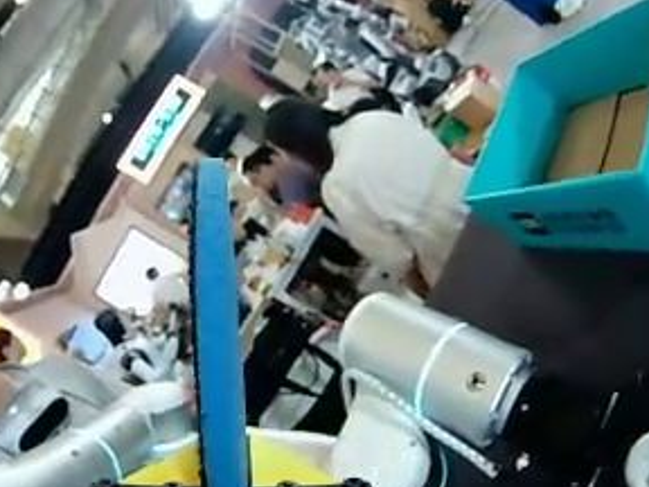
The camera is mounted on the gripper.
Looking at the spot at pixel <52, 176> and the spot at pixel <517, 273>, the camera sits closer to the spot at pixel <517, 273>.
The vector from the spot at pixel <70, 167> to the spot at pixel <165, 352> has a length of 5.1m.
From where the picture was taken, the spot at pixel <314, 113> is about 1.4m away.
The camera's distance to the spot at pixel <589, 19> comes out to 2.3m.
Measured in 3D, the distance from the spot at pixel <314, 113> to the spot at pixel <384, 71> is 3.4m.
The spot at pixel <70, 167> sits 6.5m from the camera.
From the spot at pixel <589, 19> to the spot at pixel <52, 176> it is 6.9m.
